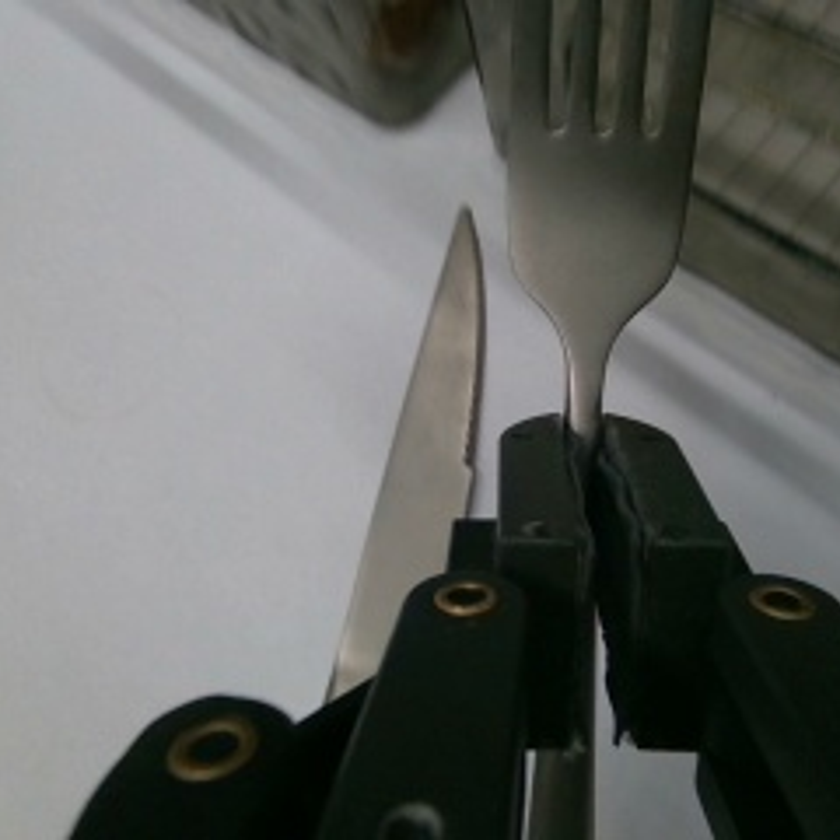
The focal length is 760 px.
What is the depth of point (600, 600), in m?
0.088
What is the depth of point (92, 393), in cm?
19.4
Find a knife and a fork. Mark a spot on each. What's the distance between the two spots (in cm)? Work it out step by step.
Knife: pixel (425, 495), depth ≈ 17.1 cm
Fork: pixel (600, 169), depth ≈ 8.9 cm
Offset in the image plane ≈ 5.4 cm
Depth offset = 17.1 - 8.9 = 8.2 cm
Distance = sqrt(offset in the image plane^2 + depth offset^2) = sqrt(5.4^2 + 8.2^2) = 9.8 cm
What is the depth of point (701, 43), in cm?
8.6
